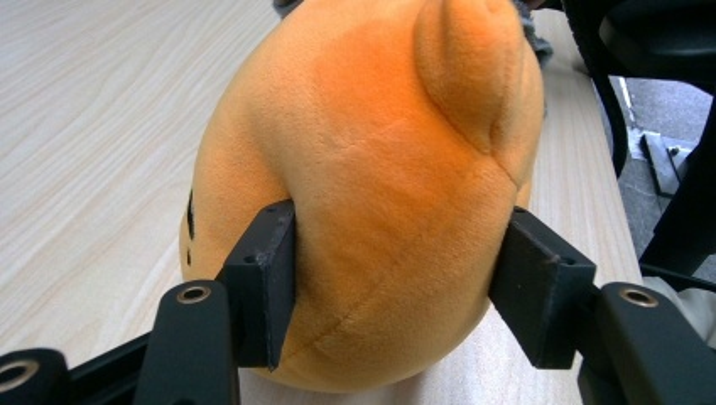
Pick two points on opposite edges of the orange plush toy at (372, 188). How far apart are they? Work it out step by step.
Real span ≈ 7.9 cm
Opposite edges: (199, 157), (509, 213)
Span in pixels = √((509 − 199)² + (213 − 157)²) = 315 px
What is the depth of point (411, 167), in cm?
7.5
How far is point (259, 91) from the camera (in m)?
0.09
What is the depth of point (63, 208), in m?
0.20
